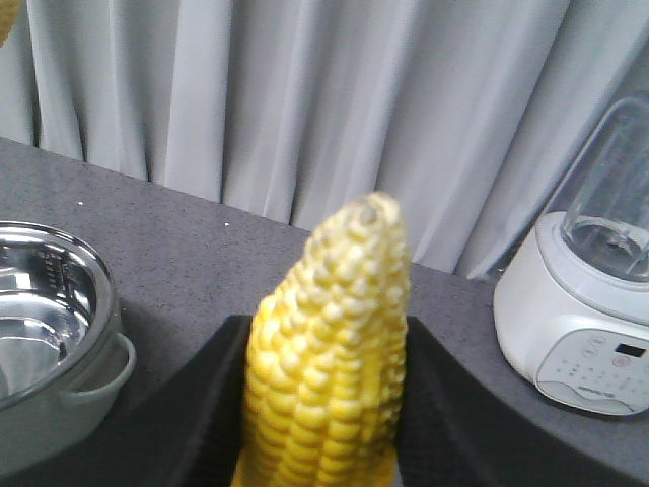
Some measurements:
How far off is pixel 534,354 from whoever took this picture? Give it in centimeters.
59.6 cm.
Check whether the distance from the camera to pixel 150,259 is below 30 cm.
No.
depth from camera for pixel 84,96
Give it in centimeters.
80.9 cm.
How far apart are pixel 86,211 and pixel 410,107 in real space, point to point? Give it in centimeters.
50.1 cm.
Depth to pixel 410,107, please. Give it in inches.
27.3 in.
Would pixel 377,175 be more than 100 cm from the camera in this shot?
No.
